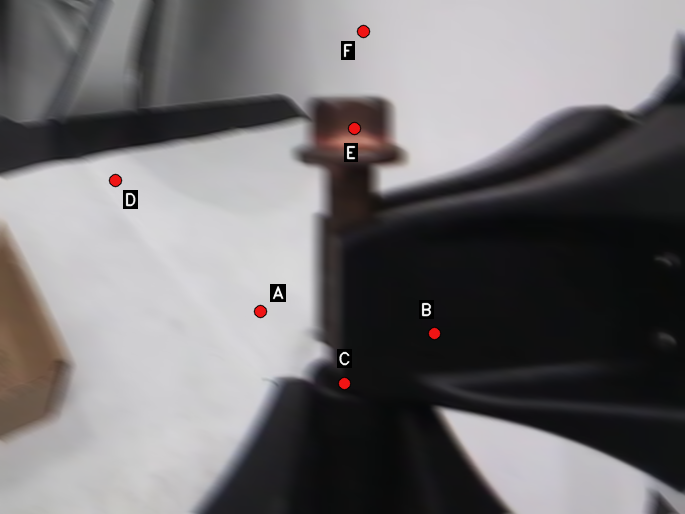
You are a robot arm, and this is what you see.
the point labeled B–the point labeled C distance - 0.016 m.
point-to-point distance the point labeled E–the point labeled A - 0.354 m.
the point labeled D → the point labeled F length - 0.281 m.
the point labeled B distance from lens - 0.098 m.
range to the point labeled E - 0.096 m.
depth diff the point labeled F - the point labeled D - 0.123 m.
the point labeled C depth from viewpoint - 0.098 m.
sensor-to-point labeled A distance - 0.439 m.
